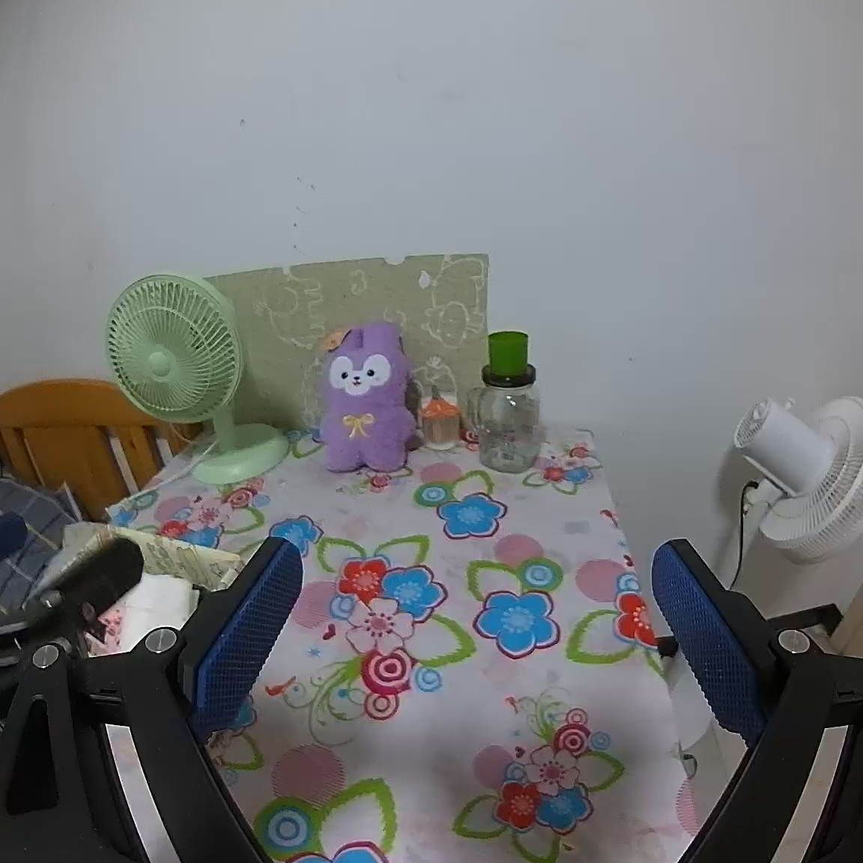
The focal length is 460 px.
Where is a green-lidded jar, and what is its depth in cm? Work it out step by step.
Pixel: (502, 411)
Edges: (500, 331), (506, 472)
Size in the image = sqrt((506 - 500)**2 + (472 - 331)**2) = 141 px
Real size ~ 19.1 cm
Depth = focal length * real size / size in the image = 460 * 19.1 / 141 = 62.3 cm
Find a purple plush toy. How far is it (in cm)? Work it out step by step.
Pixel: (365, 421)
Edges: (323, 396), (404, 396)
Size in the image = 404 - 323 = 81 px
Real size ~ 12.0 cm
Depth = focal length * real size / size in the image = 460 * 12.0 / 81 = 68.1 cm
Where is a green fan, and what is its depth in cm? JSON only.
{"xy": [173, 350], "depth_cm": 48.7}
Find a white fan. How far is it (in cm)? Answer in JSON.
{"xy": [826, 469], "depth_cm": 55.3}
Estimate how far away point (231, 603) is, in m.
0.078
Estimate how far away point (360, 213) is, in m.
0.633
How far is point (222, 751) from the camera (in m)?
0.253
